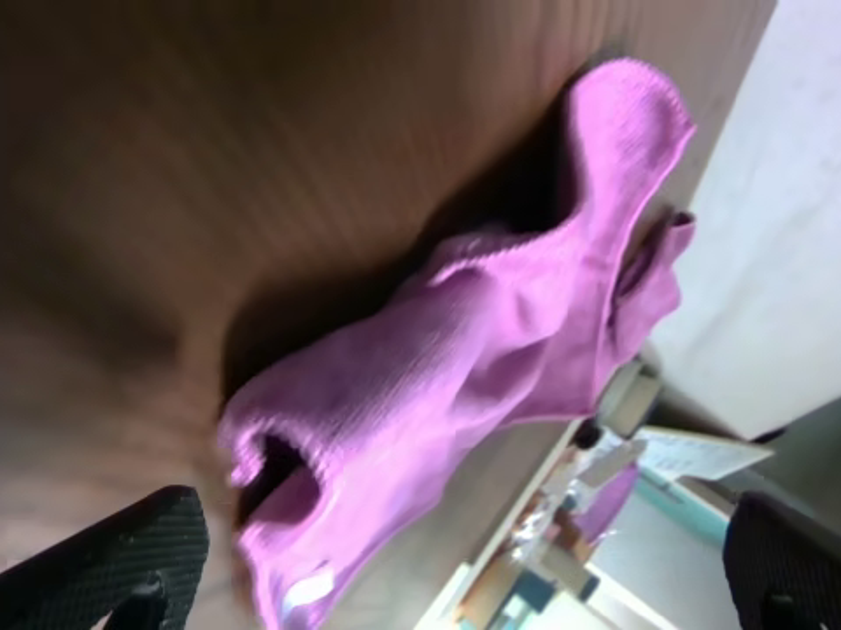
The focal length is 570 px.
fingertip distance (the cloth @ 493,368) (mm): 212
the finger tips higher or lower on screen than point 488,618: higher
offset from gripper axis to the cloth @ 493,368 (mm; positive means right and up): 18, -88
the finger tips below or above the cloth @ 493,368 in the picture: below
